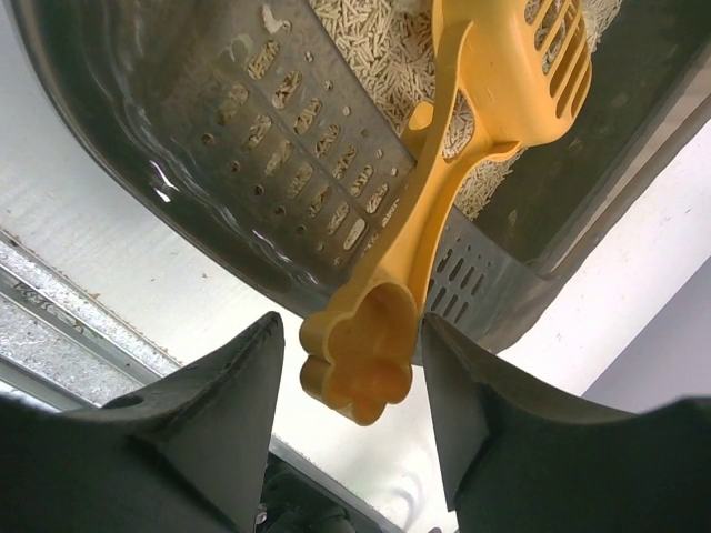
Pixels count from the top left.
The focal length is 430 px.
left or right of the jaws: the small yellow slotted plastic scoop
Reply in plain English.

Right, that's it.

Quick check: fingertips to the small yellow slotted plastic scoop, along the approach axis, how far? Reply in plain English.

About 0.080 metres along the axis.

